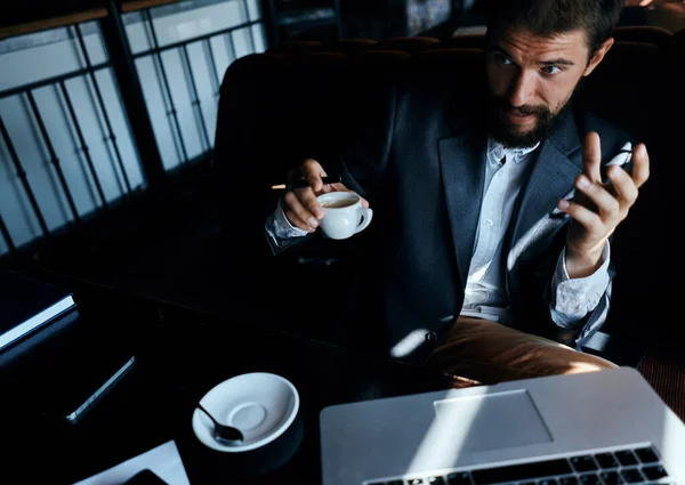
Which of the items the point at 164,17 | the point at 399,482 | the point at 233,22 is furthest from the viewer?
the point at 233,22

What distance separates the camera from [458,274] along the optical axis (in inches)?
50.3

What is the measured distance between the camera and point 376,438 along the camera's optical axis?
0.73 meters

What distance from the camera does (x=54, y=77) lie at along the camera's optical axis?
2.81 metres

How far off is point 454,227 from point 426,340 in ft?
0.98

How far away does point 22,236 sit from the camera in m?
2.84

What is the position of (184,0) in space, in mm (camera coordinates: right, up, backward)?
(-1008, 1543, -3258)

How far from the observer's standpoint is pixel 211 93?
3908 millimetres

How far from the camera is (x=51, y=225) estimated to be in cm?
298

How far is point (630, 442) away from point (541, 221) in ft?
2.17

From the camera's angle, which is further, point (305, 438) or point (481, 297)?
point (481, 297)

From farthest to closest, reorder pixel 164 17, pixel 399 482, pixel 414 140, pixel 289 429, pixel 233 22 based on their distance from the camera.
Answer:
1. pixel 233 22
2. pixel 164 17
3. pixel 414 140
4. pixel 289 429
5. pixel 399 482

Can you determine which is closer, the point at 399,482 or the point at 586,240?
the point at 399,482

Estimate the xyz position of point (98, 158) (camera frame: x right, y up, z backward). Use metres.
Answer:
(-1.49, 0.52, -3.13)

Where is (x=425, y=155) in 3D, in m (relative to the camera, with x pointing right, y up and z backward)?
(0.21, 0.22, -1.27)

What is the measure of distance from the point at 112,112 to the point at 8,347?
2.56m

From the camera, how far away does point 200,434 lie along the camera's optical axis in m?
0.74

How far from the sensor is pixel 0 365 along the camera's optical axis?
929 mm

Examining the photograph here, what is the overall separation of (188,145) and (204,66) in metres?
0.60

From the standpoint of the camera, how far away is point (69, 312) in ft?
3.39

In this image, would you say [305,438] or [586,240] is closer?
[305,438]

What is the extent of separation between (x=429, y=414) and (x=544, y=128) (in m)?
0.77

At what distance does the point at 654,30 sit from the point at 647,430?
1319mm
